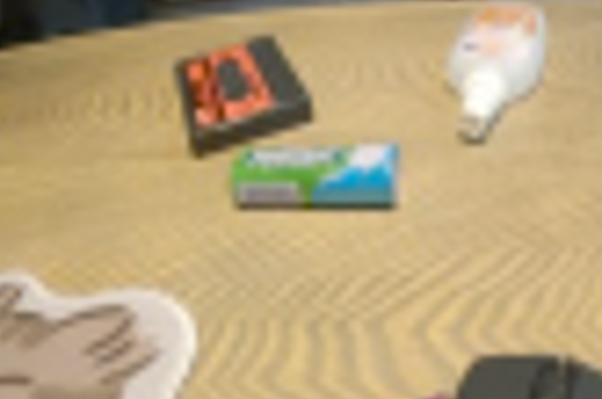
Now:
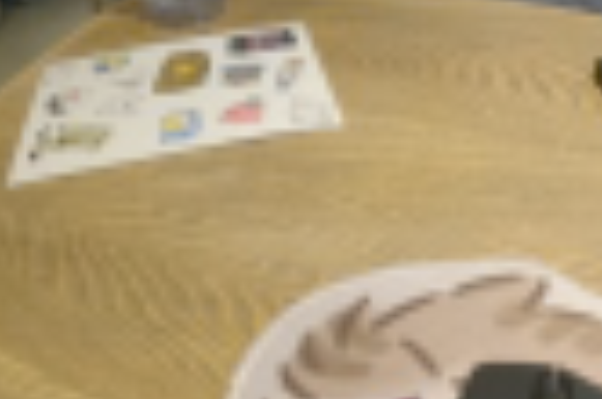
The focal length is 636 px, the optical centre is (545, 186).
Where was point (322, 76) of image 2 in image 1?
out of view
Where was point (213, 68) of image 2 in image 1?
out of view
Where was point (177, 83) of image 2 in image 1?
out of view
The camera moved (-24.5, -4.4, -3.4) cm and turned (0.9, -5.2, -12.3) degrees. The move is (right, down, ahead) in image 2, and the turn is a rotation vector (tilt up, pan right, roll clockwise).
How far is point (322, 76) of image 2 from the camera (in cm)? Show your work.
Same point in image 1: out of view, so can't triangulate
Depth ≈ 41.1 cm
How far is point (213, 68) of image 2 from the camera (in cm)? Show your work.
Same point in image 1: out of view, so can't triangulate
Depth ≈ 39.9 cm
